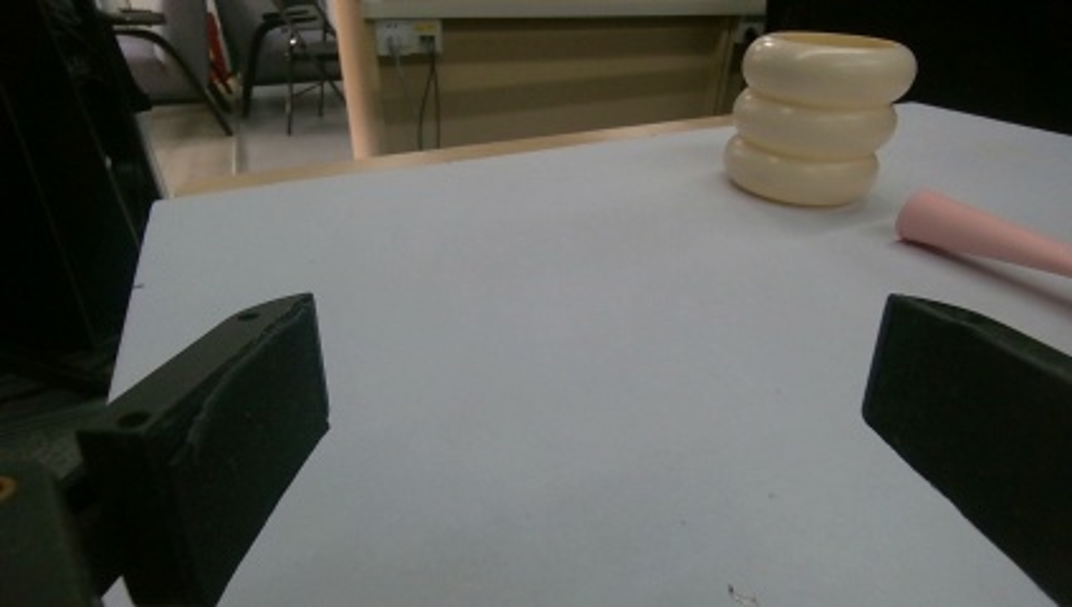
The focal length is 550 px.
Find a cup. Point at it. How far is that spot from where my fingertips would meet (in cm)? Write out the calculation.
Where the fingertips would meet: at (584, 313), depth ≈ 11.2 cm
Cup: at (828, 82), depth ≈ 32.8 cm
Forward = object depth − fingertip depth = 32.8 − 11.2 = 21.6 cm
Right of the fingertips ≈ 16.6 cm
Down from the fingertips ≈ -13.5 cm
Total distance = √(forward² + right² + down²) = √(21.6² + 16.6² + (-13.5)²) = 30.4 cm
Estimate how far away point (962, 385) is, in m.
0.08
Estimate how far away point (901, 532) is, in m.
0.16
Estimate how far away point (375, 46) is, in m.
1.41
